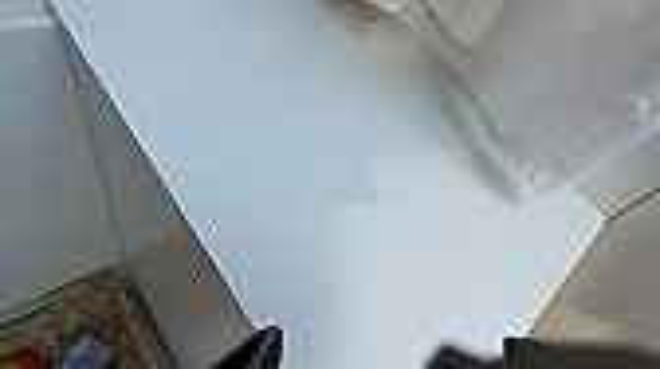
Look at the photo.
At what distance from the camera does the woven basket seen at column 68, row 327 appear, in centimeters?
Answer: 70.7 cm.
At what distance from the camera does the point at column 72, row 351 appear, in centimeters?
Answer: 69.3 cm.
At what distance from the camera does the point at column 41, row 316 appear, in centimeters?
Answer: 68.3 cm.
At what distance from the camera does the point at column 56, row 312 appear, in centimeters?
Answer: 69.3 cm.
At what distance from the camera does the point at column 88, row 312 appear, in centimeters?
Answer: 71.6 cm.
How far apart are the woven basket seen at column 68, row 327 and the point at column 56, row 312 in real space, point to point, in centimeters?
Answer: 4.1 cm.
